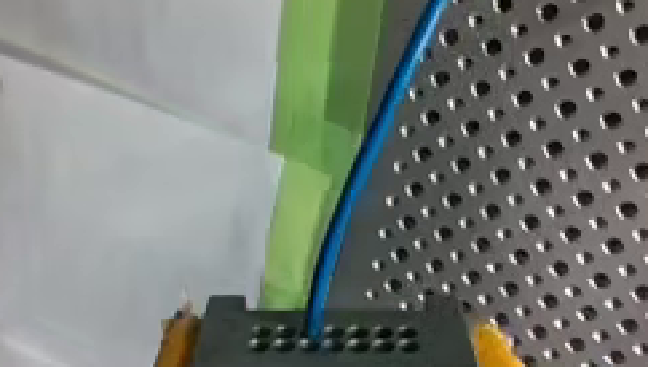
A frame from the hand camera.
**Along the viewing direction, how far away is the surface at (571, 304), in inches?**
16.1 inches

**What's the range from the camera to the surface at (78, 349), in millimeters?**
571 millimeters

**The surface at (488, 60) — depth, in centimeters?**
37.8 centimeters

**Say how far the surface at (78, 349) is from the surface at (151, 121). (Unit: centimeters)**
20.4 centimeters

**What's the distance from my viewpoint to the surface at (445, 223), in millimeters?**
416 millimeters

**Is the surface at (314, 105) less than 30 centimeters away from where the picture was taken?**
no

